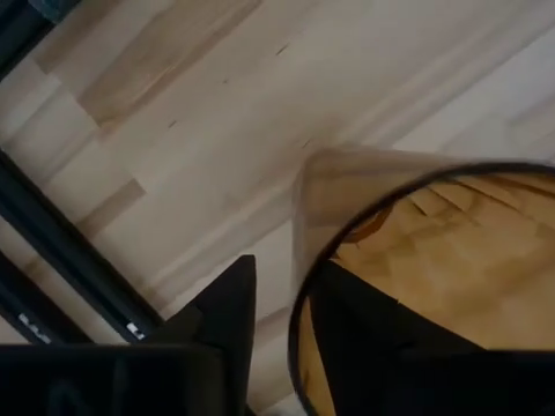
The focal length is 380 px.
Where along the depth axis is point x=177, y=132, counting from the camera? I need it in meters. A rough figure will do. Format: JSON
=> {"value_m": 0.23}
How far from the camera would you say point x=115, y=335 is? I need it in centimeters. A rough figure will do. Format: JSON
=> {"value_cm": 26}
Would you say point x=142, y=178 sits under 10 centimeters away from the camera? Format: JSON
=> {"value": false}
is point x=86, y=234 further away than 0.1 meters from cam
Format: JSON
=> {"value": true}
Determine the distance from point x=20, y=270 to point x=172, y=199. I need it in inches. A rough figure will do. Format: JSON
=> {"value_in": 5}
